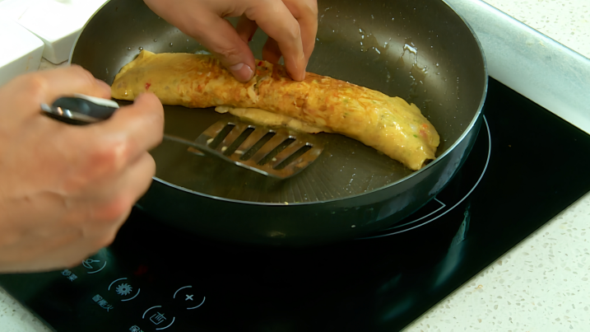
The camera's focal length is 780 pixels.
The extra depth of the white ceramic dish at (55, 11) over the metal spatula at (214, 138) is 7.8 cm.
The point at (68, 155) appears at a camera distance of 35.5 cm.
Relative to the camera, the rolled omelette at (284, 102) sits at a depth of 55.2 cm.
